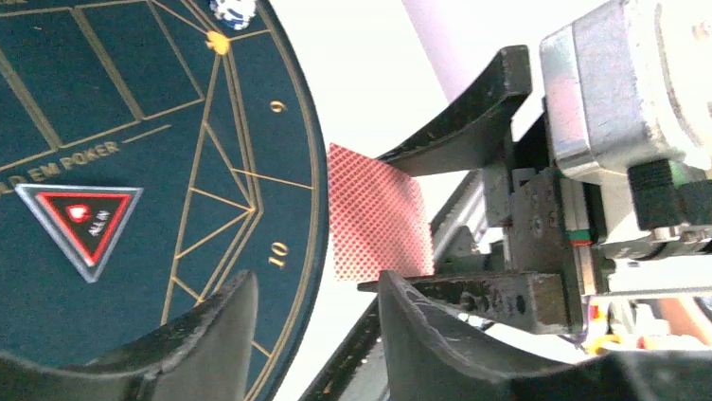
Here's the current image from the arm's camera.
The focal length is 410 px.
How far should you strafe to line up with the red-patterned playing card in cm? Around 3.3 centimetres right.
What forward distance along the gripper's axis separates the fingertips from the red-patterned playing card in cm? Around 5.9 centimetres to go.
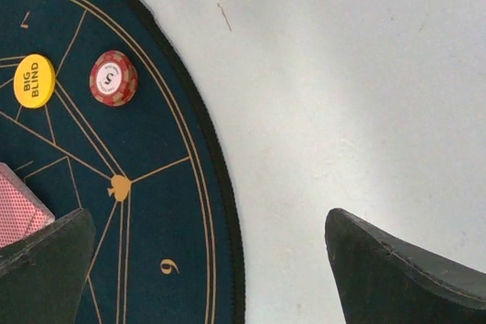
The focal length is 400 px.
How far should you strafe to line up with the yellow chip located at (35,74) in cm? Around 16.2 centimetres left.
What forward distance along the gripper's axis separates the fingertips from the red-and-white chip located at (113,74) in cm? Around 18.0 centimetres to go.
